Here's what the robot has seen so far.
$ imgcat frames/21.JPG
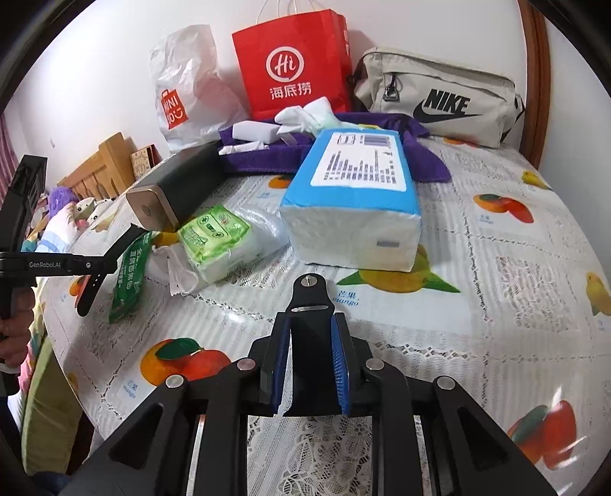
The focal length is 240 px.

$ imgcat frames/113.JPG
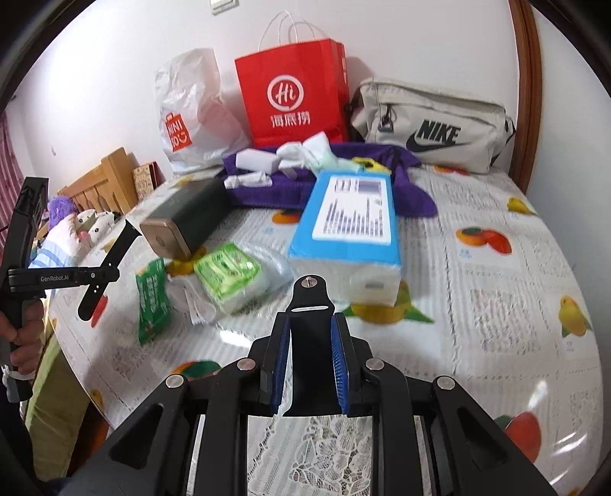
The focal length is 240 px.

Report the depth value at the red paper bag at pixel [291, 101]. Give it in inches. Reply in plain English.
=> Depth: 16.8 inches.
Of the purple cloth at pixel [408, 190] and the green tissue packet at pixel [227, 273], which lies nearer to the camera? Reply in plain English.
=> Pretty sure it's the green tissue packet.
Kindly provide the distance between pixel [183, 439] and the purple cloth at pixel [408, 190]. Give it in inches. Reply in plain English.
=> Best guess: 12.8 inches.
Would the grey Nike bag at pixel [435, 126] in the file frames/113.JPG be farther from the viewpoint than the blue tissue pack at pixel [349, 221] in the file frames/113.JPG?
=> yes
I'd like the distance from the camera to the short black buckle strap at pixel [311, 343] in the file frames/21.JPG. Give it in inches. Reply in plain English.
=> The short black buckle strap at pixel [311, 343] in the file frames/21.JPG sits about 4.5 inches away.
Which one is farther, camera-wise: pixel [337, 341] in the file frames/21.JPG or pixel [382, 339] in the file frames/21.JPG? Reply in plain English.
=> Pixel [382, 339] in the file frames/21.JPG is more distant.
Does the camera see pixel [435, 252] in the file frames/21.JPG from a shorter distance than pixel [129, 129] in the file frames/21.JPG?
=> yes
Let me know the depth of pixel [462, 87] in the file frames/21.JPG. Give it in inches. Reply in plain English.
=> 11.1 inches, roughly.
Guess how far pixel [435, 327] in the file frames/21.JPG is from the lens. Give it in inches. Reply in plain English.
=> The camera is 5.1 inches from pixel [435, 327] in the file frames/21.JPG.
